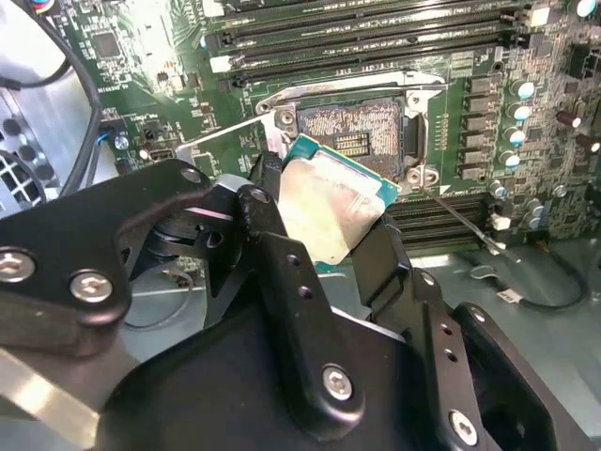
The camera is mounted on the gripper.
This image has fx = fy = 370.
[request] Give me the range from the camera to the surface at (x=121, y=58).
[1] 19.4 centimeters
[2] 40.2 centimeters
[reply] [1] 19.4 centimeters
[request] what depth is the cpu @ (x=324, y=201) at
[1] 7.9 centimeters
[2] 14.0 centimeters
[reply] [2] 14.0 centimeters
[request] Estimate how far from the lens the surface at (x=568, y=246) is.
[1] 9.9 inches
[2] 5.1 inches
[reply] [1] 9.9 inches
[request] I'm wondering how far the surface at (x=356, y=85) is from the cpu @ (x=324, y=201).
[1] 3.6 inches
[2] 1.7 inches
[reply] [1] 3.6 inches
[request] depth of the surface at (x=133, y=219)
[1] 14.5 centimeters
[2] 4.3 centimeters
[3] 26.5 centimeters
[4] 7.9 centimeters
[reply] [4] 7.9 centimeters
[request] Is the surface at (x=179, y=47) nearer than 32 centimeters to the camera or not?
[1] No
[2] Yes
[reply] [2] Yes
